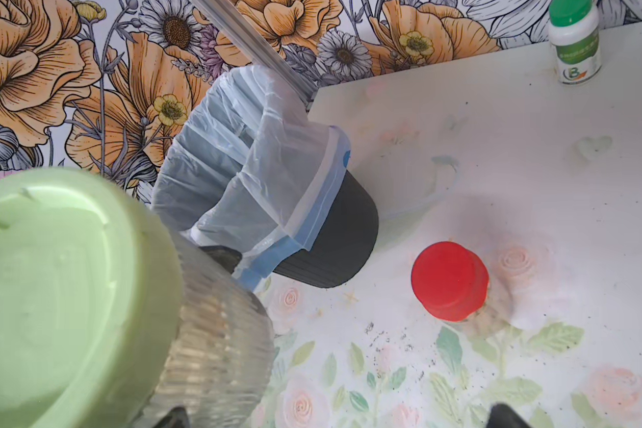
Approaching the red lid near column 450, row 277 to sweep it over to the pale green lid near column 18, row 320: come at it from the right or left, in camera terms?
right
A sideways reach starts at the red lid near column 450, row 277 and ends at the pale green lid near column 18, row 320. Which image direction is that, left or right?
left
